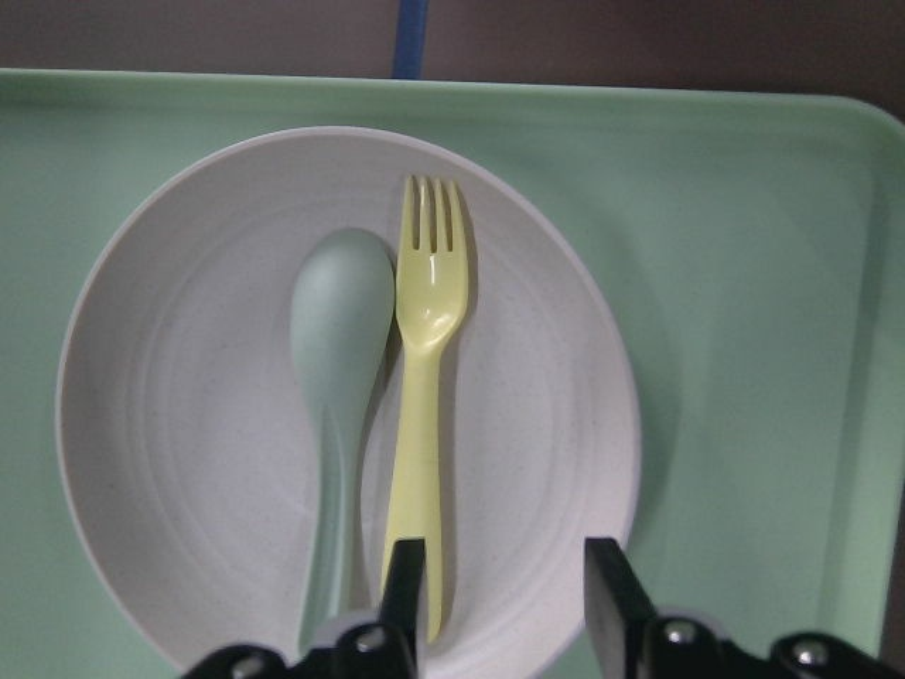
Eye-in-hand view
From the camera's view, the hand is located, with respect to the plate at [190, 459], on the right.
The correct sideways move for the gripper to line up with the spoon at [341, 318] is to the left.
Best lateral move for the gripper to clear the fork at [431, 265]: right.
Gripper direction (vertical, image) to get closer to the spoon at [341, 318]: up.
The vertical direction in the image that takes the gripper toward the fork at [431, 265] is up.
